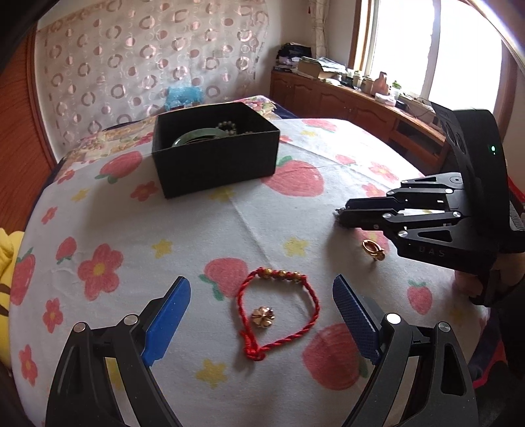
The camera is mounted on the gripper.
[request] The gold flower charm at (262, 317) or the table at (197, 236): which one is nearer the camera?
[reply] the gold flower charm
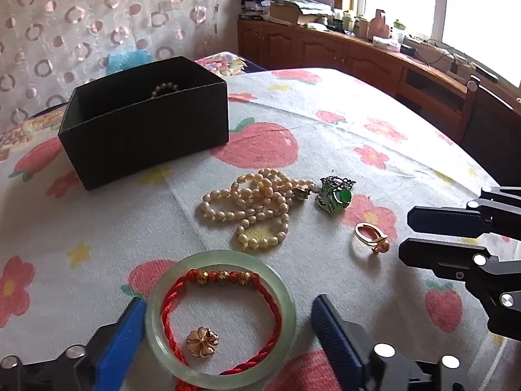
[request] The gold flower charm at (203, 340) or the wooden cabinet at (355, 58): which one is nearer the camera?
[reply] the gold flower charm
